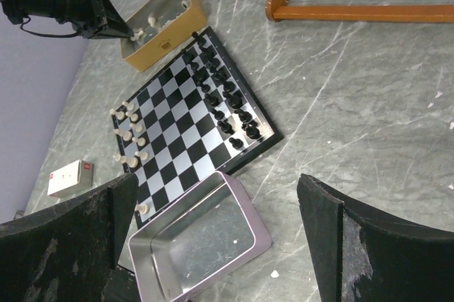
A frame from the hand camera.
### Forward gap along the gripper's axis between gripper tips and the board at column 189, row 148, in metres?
Approx. 0.21 metres

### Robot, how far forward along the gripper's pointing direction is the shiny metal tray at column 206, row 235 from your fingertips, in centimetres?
Approx. 8 centimetres

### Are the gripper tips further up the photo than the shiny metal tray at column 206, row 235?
Yes

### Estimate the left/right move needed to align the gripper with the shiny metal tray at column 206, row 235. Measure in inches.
1 inch to the left

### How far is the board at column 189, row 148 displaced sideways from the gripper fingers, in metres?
0.06 metres to the left

